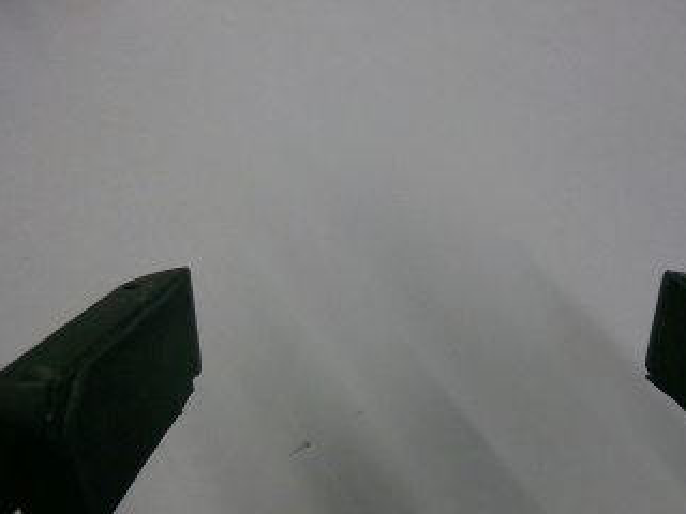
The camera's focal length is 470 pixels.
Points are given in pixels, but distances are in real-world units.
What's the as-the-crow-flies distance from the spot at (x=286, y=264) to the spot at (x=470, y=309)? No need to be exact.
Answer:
Looks like 7 cm.
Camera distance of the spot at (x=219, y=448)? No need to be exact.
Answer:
That's 13 cm.
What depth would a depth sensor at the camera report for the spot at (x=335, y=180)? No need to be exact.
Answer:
18 cm or so.
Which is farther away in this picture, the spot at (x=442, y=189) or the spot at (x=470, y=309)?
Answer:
Looks like the spot at (x=442, y=189).
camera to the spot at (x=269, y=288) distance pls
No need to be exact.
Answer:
It's about 16 cm away.
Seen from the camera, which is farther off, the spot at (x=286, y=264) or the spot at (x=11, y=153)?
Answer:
The spot at (x=11, y=153), it's more distant.
